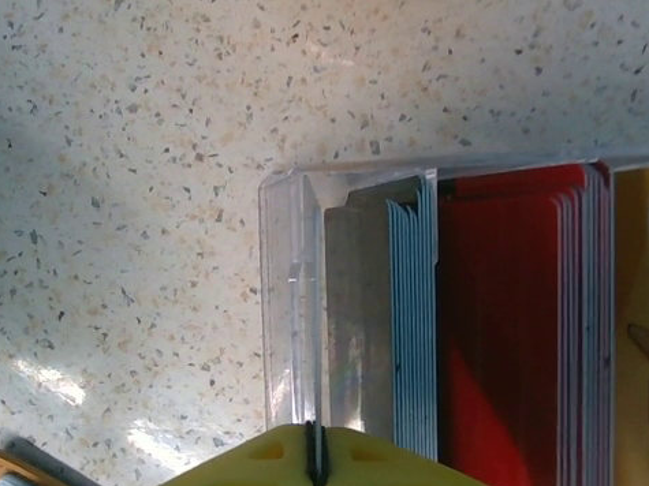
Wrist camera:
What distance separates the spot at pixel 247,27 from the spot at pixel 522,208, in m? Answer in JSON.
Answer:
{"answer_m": 0.113}
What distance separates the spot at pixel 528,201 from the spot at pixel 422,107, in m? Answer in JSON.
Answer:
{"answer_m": 0.071}
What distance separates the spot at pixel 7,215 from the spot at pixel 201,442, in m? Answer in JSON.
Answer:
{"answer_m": 0.107}
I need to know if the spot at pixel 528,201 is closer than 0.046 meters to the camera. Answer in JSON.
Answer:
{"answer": false}
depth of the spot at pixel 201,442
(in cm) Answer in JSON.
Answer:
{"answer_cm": 18.4}
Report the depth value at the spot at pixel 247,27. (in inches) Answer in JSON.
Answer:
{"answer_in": 7.0}
